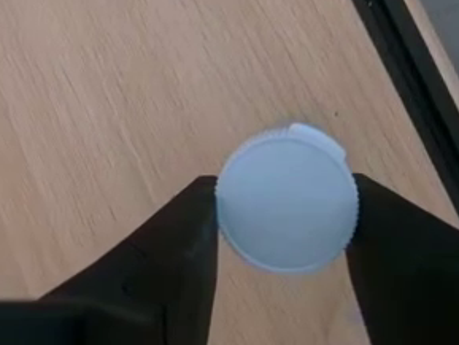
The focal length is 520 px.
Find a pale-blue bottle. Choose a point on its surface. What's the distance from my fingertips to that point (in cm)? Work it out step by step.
Where the fingertips would meet: pixel (278, 195), depth ≈ 10.9 cm
Pale-blue bottle: pixel (288, 199), depth ≈ 9.1 cm
Forward = object depth - fingertip depth = 9.1 - 10.9 = -1.8 cm
Right of the fingertips ≈ 0.0 cm
Down from the fingertips ≈ -0.2 cm
Total distance = √(forward² + right² + down²) = √((-1.8)² + 0.0² + (-0.2)²) = 1.8 cm
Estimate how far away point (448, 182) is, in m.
0.161
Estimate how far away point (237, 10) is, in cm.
15.6
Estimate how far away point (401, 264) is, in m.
0.075
